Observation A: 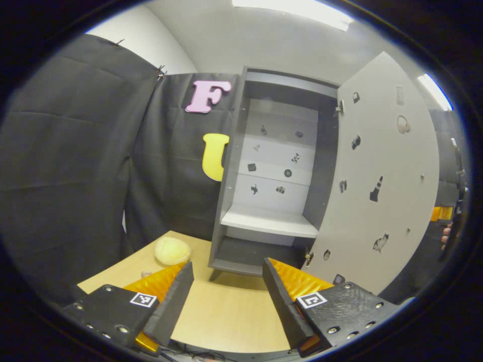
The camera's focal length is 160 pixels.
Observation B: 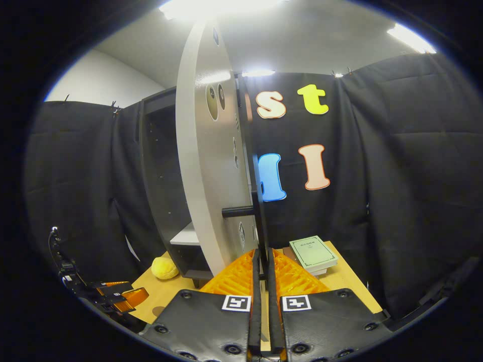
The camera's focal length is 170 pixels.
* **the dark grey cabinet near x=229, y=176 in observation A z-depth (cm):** 53.4
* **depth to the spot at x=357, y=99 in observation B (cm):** 72.8
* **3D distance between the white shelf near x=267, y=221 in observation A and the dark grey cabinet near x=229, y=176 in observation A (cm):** 24.9
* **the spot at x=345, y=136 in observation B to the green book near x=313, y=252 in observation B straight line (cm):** 83.0
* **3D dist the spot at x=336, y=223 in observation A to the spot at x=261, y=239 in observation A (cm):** 46.8
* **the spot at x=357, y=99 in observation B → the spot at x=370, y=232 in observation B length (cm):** 102.1
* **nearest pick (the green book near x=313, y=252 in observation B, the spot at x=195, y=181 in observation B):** spot at x=195, y=181 in observation B
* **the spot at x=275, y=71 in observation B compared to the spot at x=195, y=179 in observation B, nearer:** spot at x=195, y=179 in observation B
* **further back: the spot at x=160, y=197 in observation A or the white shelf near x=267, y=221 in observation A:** spot at x=160, y=197 in observation A
